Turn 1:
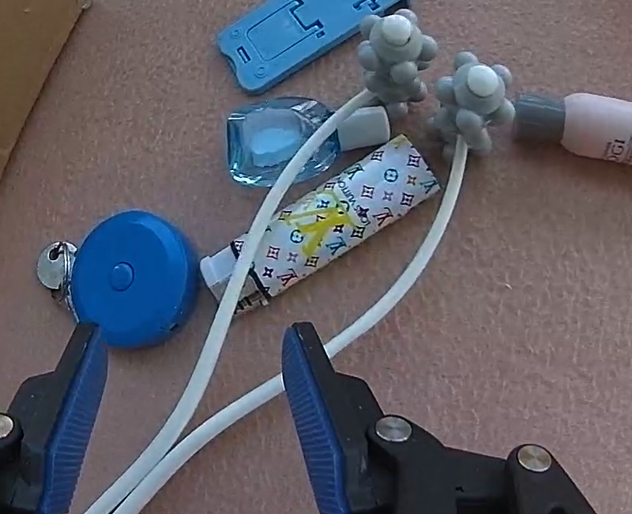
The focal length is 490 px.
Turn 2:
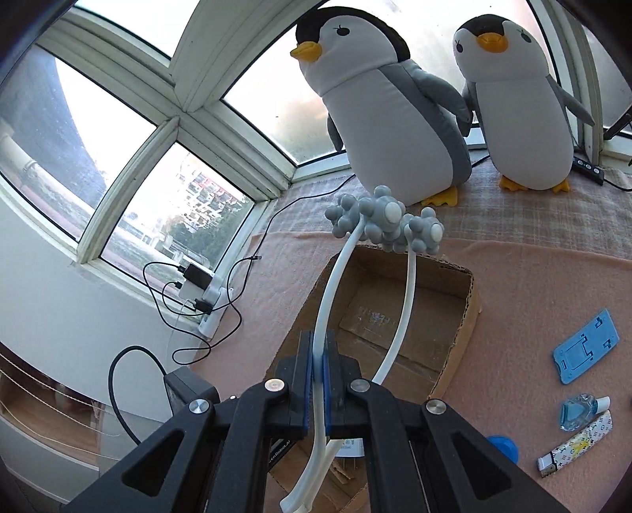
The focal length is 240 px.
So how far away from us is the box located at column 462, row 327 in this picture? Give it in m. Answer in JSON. {"estimate_m": 0.153}
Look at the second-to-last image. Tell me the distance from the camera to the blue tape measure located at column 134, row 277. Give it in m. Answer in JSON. {"estimate_m": 0.161}
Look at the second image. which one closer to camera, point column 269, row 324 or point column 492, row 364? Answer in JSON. {"estimate": "point column 492, row 364"}
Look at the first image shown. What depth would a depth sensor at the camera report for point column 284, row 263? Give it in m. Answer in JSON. {"estimate_m": 0.155}
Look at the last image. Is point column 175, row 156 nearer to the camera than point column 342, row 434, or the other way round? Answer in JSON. {"estimate": "point column 342, row 434"}
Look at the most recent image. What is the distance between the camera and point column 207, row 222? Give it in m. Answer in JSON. {"estimate_m": 0.600}
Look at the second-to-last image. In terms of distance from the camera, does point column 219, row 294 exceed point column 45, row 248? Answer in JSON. {"estimate": false}
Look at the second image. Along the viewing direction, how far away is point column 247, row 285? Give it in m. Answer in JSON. {"estimate_m": 0.533}
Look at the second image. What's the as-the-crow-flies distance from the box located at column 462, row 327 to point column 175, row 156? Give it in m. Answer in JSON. {"estimate_m": 0.688}
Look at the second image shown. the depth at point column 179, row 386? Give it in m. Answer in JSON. {"estimate_m": 0.178}
